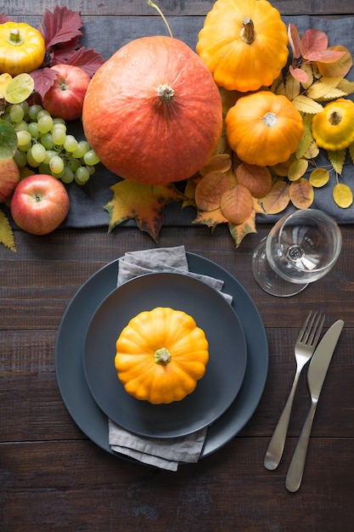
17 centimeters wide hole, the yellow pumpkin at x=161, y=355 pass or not Yes
